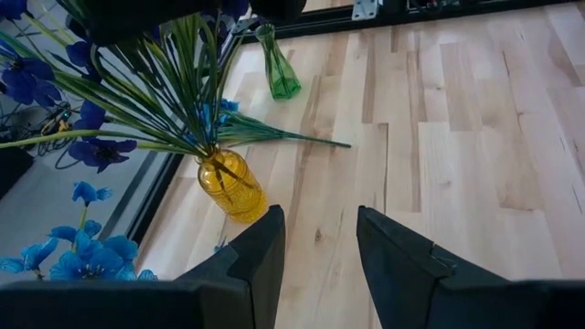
[request] Which of the yellow vase or the blue sprig survives longer if the picture is cropped downward from its top?
[reply] The yellow vase.
[request] If I rotate the picture 90 degrees clockwise, is the gripper below or above the blue sprig?
[reply] Below.
